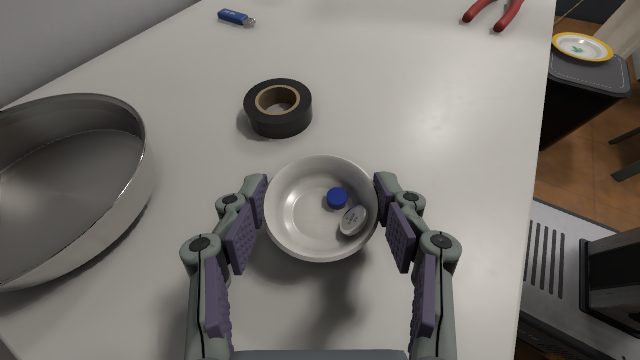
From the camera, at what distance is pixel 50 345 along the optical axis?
13.2cm

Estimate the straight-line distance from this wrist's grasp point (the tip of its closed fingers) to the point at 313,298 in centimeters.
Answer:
6.1

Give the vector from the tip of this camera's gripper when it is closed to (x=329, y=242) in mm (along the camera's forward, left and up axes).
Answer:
(1, -5, -26)

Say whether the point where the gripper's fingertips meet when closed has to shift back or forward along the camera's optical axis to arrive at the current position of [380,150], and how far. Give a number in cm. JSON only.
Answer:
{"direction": "forward", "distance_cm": 6.3}

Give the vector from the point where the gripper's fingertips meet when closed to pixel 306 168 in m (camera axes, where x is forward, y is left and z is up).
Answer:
(0.017, 0.009, 0.020)

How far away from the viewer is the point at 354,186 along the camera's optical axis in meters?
0.154

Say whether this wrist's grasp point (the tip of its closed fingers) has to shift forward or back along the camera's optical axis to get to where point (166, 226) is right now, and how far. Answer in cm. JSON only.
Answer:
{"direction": "forward", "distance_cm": 2.9}

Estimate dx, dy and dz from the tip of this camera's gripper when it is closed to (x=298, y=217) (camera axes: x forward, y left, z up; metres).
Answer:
(0.011, 0.014, -0.012)

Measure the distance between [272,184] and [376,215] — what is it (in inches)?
2.54

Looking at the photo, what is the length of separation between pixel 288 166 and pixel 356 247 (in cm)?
6.6

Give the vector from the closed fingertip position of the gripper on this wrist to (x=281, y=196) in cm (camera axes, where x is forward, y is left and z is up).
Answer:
(1.2, 2.5, 0.1)

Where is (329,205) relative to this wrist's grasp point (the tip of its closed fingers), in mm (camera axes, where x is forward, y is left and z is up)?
(12, -6, -5)

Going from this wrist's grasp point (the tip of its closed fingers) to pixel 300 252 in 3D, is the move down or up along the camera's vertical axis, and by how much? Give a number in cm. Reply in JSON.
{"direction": "down", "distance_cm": 2.6}

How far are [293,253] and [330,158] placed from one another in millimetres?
65

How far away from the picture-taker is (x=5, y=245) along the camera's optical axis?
151 mm

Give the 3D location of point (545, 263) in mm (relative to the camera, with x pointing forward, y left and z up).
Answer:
(673, -652, -242)

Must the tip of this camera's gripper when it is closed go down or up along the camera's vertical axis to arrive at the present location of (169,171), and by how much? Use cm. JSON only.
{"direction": "up", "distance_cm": 1.9}

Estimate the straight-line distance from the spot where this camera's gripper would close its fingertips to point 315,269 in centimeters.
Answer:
4.8

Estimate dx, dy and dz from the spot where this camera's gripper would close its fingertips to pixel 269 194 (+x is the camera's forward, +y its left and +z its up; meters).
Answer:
(0.001, 0.031, 0.003)

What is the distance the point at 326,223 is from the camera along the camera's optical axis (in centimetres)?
14.8
